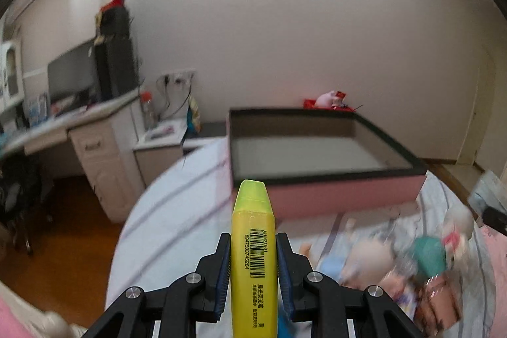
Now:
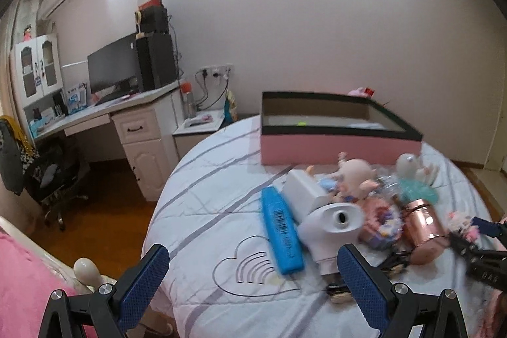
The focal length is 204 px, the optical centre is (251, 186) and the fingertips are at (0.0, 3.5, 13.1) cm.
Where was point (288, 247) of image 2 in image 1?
out of view
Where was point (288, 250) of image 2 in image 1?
out of view
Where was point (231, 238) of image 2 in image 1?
out of view
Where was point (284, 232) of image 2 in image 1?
out of view
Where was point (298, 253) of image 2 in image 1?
out of view
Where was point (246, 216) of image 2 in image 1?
[223, 325]
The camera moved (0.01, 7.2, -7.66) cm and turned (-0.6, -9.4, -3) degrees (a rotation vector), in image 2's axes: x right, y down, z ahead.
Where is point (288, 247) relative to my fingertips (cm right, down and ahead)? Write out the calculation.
Same point in image 1: out of view, so can't triangulate
Estimated depth: about 16.2 cm
Right of the camera: about 3.1 cm
Down from the camera: about 5.1 cm
From the fingertips = (right, down, depth) - fingertips = (3.1, 5.1, 16.2) - (0.0, 3.5, 13.1) = (3.1, 1.6, 3.1) cm
If I closed now, would that point be between the fingertips? no
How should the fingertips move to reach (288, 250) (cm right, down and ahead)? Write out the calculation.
Same point in image 1: out of view, so can't triangulate
Estimated depth: about 16.1 cm
Right of the camera: about 3.1 cm
Down from the camera: about 5.2 cm
From the fingertips = (right, down, depth) - fingertips = (3.1, 5.2, 16.1) - (0.0, 3.5, 13.1) = (3.1, 1.7, 3.0) cm
If I closed now, would that point be between the fingertips? no
